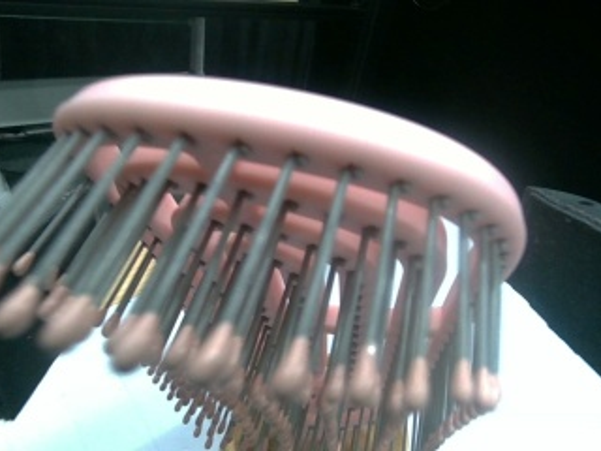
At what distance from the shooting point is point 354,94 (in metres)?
1.37

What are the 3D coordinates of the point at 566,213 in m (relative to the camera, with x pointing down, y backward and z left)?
(-0.002, -0.083, -0.053)

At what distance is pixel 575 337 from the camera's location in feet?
0.26

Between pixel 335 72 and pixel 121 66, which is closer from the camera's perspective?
pixel 335 72

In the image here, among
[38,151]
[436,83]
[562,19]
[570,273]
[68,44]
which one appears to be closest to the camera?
[570,273]

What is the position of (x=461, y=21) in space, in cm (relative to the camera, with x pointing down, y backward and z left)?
(-56.8, -114.2, -44.6)

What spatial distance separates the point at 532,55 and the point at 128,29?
4.487ft

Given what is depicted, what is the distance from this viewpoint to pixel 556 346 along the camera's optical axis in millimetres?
336

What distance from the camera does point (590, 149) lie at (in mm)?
930

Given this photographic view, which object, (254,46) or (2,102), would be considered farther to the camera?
(254,46)

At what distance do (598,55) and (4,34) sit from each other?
1.66m

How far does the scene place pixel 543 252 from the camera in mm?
88

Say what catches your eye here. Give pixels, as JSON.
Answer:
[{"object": "pink hairbrush", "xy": [292, 121]}]

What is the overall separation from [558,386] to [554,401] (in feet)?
0.05

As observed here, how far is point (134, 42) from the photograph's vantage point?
155.9cm

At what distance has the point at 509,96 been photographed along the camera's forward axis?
1.05m

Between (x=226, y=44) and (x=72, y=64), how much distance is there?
77.4 cm

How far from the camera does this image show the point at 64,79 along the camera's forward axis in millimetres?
1350
